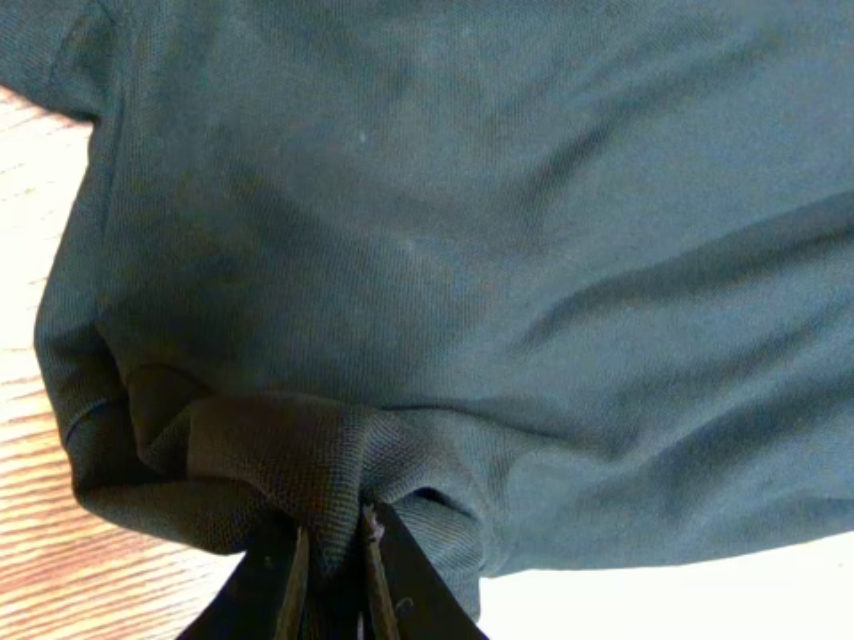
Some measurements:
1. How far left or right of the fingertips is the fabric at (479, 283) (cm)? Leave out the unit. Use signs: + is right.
4.5
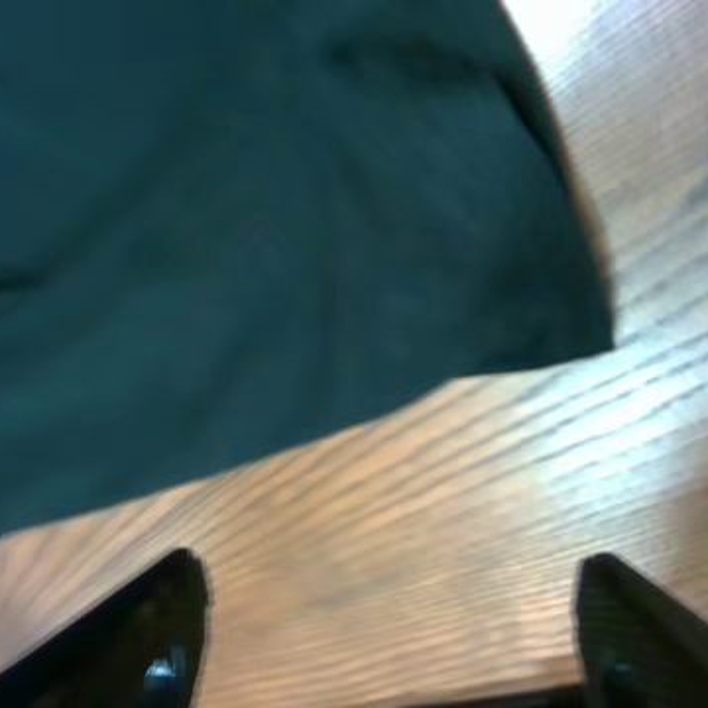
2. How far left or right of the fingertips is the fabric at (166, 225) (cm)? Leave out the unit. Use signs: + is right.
-8.9
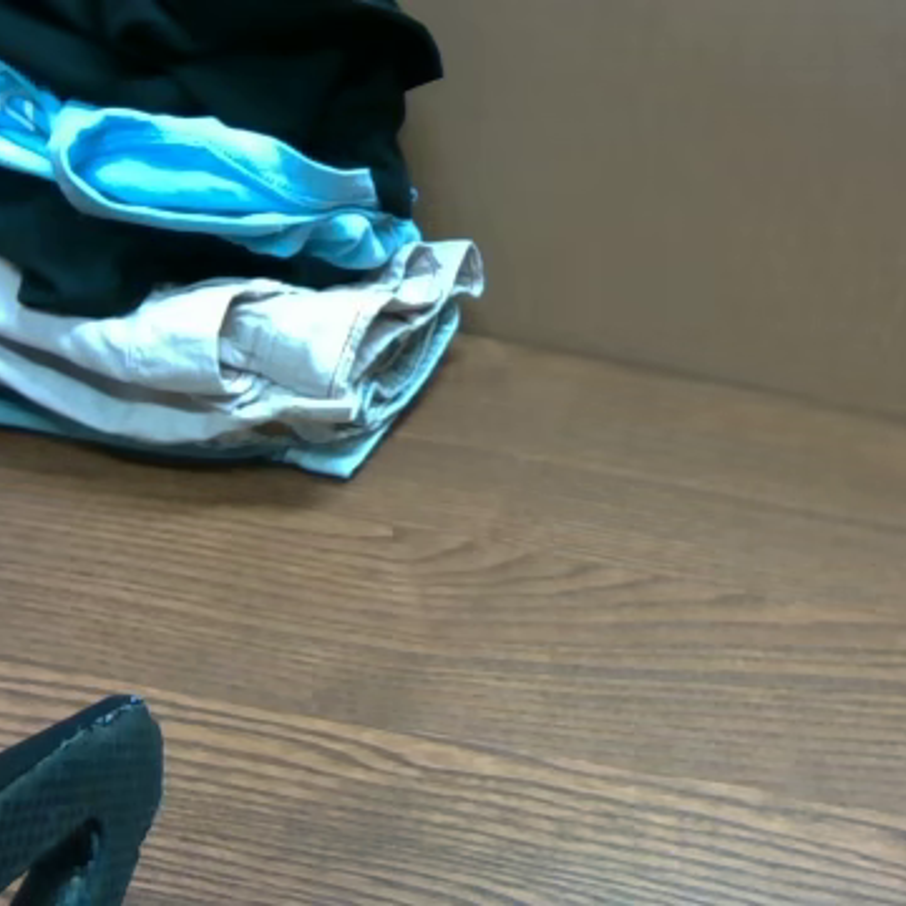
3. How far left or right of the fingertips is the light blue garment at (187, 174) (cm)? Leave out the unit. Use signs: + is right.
-15.6
